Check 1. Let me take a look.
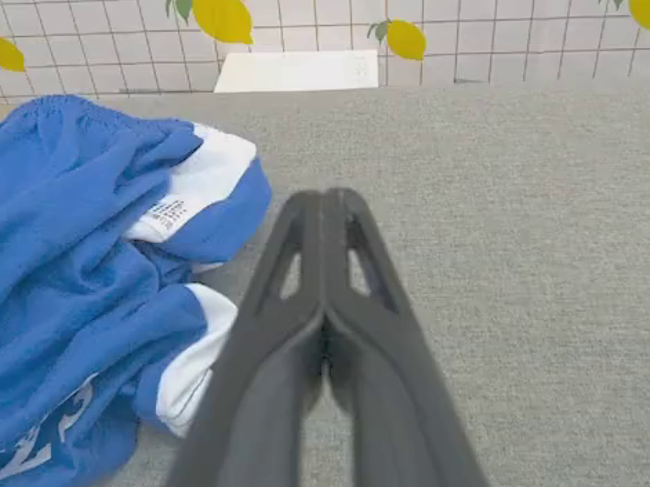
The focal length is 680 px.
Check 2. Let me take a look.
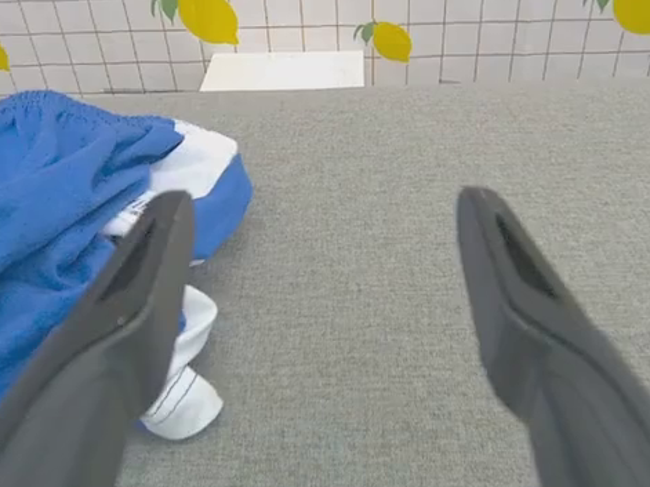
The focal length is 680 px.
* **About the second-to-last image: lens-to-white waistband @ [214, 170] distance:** 11.9 inches
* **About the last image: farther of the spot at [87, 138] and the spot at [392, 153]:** the spot at [392, 153]
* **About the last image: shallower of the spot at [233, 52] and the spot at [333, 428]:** the spot at [333, 428]
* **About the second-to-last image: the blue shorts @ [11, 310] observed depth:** 9.3 inches
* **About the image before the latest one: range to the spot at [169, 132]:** 11.7 inches
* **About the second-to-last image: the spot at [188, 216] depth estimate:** 10.9 inches
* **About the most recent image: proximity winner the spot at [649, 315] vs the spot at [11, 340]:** the spot at [11, 340]
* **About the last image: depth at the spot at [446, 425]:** 9.9 inches
